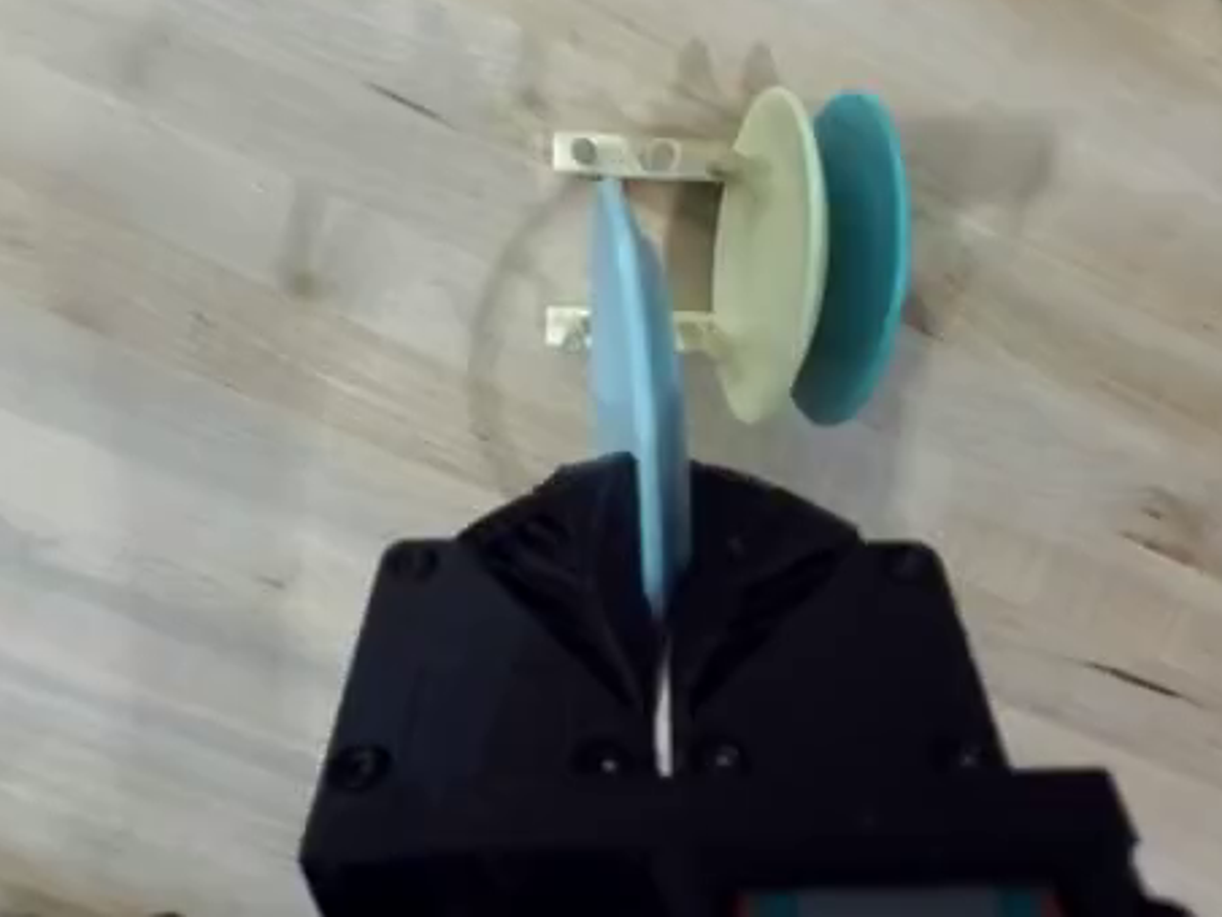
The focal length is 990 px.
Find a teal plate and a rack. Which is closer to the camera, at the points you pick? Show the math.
Teal plate: at (863, 215), depth: about 31.0 cm
Rack: at (642, 155), depth: about 38.0 cm
Compare the depths: 31.0 < 38.0
Closer: teal plate
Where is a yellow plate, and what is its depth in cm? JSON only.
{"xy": [769, 247], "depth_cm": 33.6}
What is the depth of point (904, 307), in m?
0.414
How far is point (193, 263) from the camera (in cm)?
39.9
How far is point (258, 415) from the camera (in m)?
0.413
